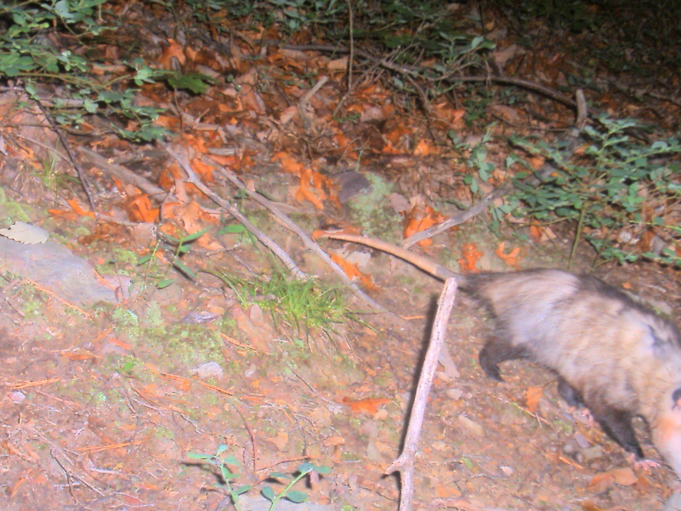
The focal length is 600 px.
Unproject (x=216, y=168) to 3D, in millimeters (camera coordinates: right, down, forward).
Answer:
(-713, -489, 3459)

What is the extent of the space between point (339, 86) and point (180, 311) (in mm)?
2438

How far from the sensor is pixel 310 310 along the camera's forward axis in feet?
9.59

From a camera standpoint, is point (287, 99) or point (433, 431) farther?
point (287, 99)

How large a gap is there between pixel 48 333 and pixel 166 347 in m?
0.48

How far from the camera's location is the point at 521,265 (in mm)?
4071

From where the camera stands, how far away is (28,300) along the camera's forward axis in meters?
2.44

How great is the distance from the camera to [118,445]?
2186 mm

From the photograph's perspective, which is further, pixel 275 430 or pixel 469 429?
pixel 469 429

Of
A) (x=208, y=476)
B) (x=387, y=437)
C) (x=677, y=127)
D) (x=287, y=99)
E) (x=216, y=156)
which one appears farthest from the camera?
(x=677, y=127)

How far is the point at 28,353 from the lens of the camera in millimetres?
2335

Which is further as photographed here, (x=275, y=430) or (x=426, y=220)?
(x=426, y=220)

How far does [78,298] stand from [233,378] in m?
0.76

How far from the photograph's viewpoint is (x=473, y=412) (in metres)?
3.10

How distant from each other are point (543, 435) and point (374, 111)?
2.48m

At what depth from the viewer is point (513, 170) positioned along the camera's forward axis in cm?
441

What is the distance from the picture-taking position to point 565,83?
560 centimetres

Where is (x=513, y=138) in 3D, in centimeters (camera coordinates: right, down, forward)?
(110, -74, 404)

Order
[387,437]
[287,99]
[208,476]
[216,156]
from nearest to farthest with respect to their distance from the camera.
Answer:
[208,476] < [387,437] < [216,156] < [287,99]

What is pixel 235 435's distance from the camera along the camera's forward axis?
236 cm

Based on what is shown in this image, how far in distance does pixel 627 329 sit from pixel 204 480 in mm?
2554

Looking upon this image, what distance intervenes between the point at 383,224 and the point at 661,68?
407 centimetres

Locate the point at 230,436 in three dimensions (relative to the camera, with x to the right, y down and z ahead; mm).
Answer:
(-442, 731, 2342)
